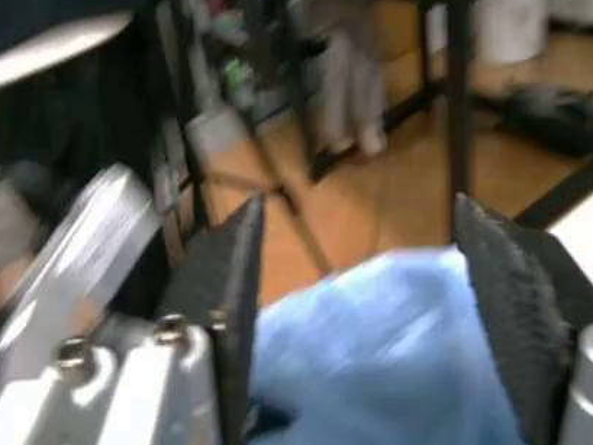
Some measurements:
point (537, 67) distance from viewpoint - 2.46 m
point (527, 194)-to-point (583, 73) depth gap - 0.54 m
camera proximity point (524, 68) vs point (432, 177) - Point (432, 177)
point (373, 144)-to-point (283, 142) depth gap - 0.38 m
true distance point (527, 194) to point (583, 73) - 0.92 m
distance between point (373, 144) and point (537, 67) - 1.06 m
